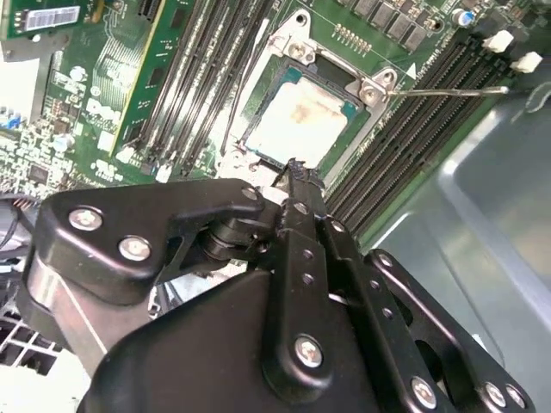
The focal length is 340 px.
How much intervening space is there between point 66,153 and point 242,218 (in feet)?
0.535

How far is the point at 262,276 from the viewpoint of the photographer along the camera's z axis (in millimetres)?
84

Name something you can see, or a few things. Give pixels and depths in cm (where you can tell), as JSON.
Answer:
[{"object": "thin locking lever", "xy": [465, 92]}, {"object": "cpu", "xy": [297, 120], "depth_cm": 19.1}]

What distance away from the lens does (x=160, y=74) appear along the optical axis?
0.569ft

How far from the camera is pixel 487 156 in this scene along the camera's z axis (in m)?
0.190

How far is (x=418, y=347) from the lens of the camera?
3.99 inches

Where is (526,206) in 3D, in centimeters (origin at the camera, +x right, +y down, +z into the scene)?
(11.6, 0.1, 15.6)

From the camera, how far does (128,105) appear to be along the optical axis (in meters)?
0.162

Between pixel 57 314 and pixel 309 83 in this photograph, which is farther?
pixel 309 83

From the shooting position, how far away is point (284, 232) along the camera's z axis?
102 mm

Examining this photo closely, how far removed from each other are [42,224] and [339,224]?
0.097 m

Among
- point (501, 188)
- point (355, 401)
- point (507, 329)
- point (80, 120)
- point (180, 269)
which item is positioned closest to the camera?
point (355, 401)

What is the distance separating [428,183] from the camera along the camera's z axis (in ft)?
0.715

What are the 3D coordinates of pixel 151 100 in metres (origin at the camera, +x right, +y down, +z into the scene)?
(-0.065, -0.056, 0.182)

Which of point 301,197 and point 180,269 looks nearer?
point 180,269

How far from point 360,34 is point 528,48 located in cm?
8.1

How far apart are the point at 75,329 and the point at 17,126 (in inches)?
7.74

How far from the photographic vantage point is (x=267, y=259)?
99 mm
